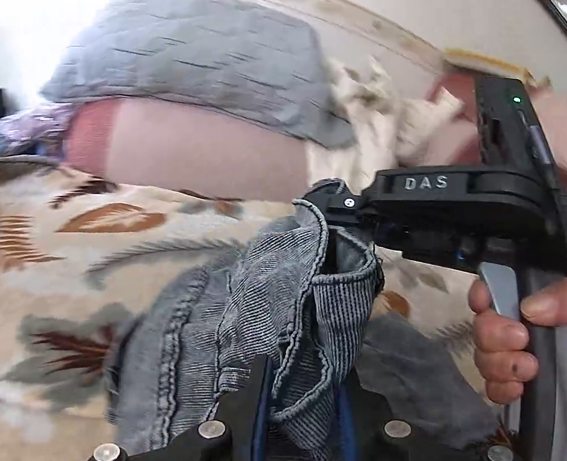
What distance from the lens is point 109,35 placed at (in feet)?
1.741

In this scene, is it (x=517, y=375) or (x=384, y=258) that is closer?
(x=517, y=375)

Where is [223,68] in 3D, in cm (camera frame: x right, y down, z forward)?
(-11.8, -31.9, 61.0)

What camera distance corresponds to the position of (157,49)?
56.5 cm

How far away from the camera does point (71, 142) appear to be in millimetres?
578

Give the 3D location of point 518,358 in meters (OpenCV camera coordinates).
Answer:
(0.110, 0.056, 0.123)

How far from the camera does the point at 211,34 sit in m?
0.628

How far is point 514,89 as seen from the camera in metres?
0.144

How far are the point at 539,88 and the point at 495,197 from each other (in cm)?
93.7

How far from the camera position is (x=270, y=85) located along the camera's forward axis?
25.40 inches

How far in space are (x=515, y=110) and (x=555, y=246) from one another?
0.074m

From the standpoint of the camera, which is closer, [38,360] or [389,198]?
[389,198]

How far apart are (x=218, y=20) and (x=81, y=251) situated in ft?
1.899

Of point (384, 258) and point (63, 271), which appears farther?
point (384, 258)

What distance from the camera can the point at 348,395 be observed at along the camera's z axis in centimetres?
9.2

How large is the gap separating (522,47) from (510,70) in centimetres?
53.5

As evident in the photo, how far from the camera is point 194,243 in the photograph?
474mm
